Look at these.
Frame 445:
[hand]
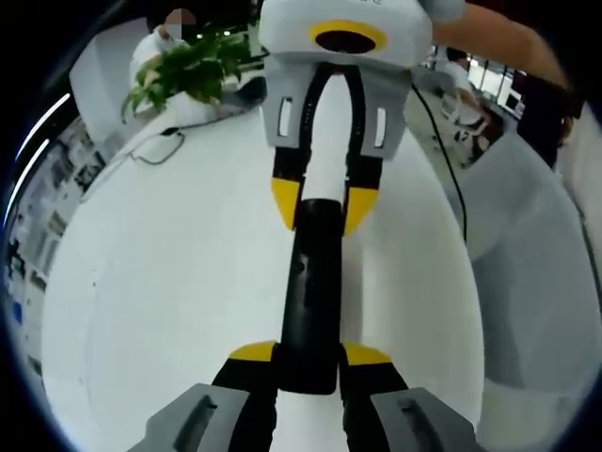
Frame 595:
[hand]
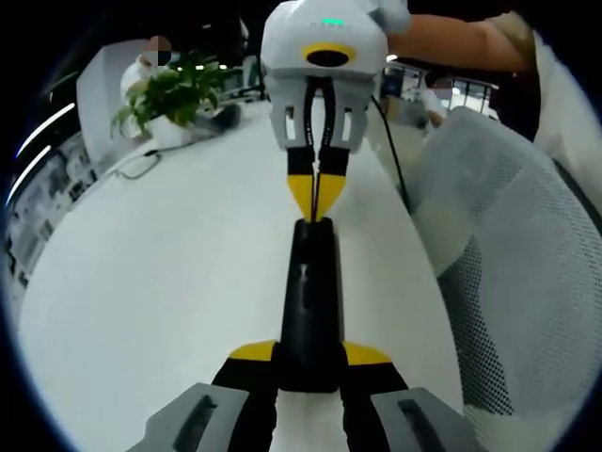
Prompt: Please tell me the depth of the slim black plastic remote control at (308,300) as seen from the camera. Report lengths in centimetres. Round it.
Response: 13 centimeters

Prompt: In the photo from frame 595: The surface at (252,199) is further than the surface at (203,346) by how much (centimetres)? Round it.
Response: 13 centimeters

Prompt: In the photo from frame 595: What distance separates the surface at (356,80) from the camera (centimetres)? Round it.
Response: 11 centimeters

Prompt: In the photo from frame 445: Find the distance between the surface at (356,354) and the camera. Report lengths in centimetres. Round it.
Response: 9 centimeters

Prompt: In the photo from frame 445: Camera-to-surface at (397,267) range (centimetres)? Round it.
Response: 21 centimeters

